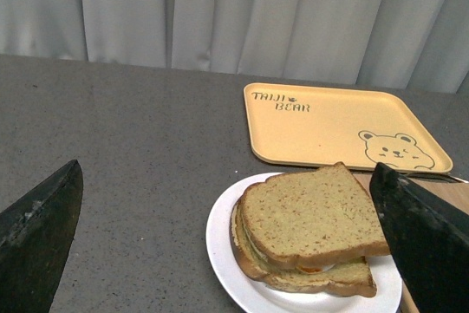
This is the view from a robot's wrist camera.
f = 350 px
**Question:** The plate @ <252, 295>, relative to the gripper: left side or right side? Answer in JSON.
**Answer:** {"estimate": "right"}

**Question:** In the gripper's frame of reference, is the plate @ <252, 295> up or down from the jaws' axis, and how much, in millimetres? Answer in JSON. Count down as positive.
**Answer:** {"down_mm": 246}

**Question:** Measured only along the gripper's pointing direction, how far away from the fingertips is the plate @ <252, 295>, in millimetres? Answer in JSON.
**Answer:** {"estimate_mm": 114}

